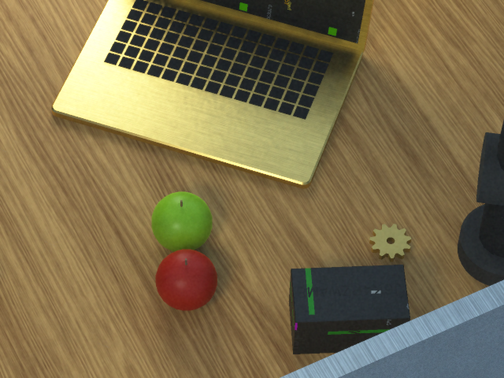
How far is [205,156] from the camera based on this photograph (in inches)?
84.37

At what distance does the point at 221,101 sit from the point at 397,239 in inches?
11.19

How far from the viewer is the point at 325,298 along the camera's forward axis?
1960 mm

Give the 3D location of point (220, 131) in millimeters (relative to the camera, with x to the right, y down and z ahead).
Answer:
(-38, -69, 2162)

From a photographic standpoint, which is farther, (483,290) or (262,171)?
(262,171)

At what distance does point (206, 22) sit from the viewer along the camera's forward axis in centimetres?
226.2

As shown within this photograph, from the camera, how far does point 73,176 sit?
2135 mm

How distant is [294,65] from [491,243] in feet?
1.194

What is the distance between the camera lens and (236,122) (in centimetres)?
217.1

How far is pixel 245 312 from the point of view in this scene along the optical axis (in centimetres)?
202.9

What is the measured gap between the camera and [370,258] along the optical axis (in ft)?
6.804

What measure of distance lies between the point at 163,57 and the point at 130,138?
123 mm

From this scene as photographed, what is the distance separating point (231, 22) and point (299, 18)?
0.291ft

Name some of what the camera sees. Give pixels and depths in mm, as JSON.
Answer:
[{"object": "laptop", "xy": [221, 79], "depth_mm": 2209}, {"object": "gear", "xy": [387, 248], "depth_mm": 2073}]

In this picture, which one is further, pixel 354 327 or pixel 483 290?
pixel 354 327

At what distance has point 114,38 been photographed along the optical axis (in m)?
2.245

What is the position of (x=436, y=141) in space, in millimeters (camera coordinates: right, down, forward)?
(224, -58, 2175)
